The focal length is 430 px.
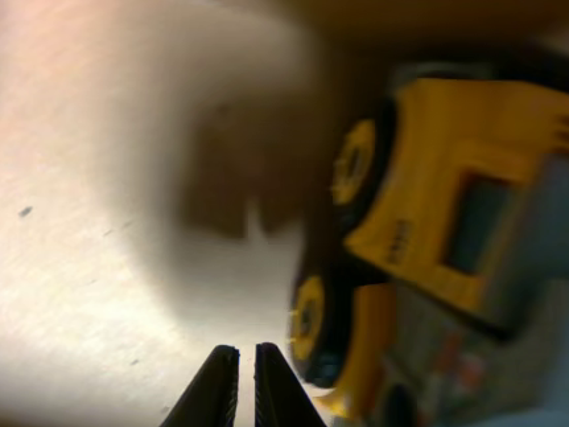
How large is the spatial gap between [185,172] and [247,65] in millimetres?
34

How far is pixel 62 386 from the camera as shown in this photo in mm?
125

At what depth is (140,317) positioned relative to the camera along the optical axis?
0.125 metres

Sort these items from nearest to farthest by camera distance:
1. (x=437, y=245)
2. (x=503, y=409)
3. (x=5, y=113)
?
(x=503, y=409), (x=437, y=245), (x=5, y=113)

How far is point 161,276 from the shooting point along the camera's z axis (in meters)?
0.124

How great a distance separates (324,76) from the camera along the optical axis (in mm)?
121

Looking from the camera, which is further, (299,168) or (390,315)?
(299,168)

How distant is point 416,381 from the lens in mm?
86

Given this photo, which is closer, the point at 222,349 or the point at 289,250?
the point at 222,349

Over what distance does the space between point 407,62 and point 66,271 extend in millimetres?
112

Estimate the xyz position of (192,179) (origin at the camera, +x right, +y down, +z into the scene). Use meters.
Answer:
(-0.026, -0.010, 0.120)

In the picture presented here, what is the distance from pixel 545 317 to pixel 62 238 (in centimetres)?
11.5

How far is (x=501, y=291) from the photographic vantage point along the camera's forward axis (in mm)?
71

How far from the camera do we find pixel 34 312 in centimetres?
12.0

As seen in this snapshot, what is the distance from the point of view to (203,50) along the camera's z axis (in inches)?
4.56

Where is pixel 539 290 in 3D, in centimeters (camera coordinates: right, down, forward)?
(3.8, 1.2, 6.7)

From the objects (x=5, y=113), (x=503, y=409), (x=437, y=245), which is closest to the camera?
(x=503, y=409)

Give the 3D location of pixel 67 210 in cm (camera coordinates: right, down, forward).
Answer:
(-6.2, -0.1, 11.7)

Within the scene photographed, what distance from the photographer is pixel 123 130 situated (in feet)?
0.381

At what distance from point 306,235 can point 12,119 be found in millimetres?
89

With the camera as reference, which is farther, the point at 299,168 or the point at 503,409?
the point at 299,168

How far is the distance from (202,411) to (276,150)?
0.249 feet

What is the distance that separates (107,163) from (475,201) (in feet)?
0.303
